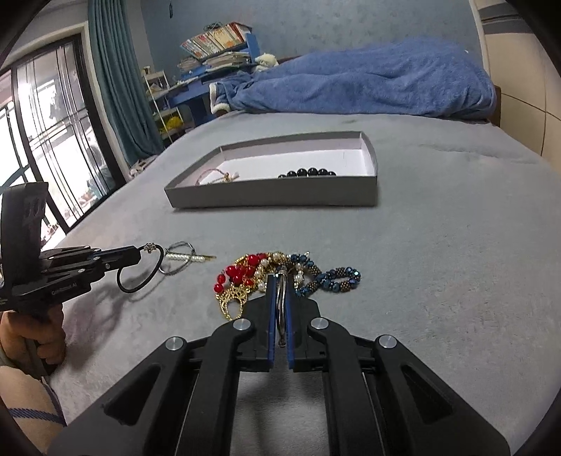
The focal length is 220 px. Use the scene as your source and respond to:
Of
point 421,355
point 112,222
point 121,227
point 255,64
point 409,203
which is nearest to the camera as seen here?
point 421,355

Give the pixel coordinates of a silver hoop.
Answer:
(280, 302)

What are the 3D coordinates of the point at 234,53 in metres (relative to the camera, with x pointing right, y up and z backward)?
(-0.270, 1.103, -0.992)

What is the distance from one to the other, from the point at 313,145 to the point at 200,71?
5.840ft

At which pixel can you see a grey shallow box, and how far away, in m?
[273, 196], 0.244 m

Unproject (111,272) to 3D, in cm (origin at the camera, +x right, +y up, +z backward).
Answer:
(-21.9, -5.6, -21.7)

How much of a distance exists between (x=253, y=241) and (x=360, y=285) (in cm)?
11.1

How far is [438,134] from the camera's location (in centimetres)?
39.8

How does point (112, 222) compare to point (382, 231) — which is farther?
point (112, 222)

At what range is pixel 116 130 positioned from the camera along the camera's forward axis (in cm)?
140.2

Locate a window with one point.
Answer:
(45, 140)

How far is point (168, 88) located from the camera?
1263 millimetres

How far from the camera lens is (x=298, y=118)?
720mm

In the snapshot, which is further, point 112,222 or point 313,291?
point 112,222

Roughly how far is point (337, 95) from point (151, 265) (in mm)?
906

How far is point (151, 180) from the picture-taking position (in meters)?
0.476

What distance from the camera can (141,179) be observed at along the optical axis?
52.3cm

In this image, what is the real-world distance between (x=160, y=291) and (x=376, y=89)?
3.150 feet

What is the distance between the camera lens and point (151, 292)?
0.180 metres

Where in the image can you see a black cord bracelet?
(140, 277)

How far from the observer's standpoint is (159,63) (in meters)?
1.541
